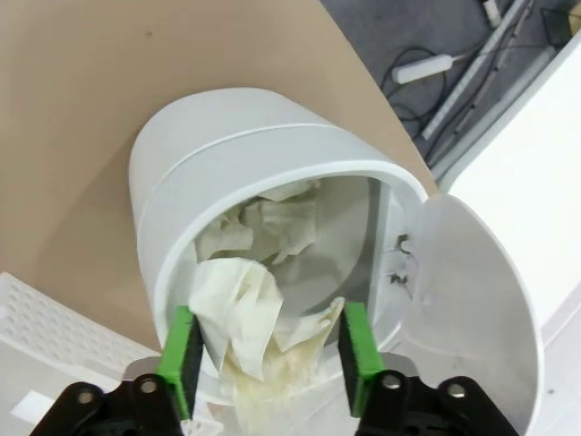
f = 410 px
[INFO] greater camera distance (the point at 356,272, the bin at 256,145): the point at 356,272
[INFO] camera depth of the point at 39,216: 24.0cm
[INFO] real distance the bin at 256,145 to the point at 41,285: 21.3cm
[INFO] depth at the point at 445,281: 15.9cm
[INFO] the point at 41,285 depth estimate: 26.3cm
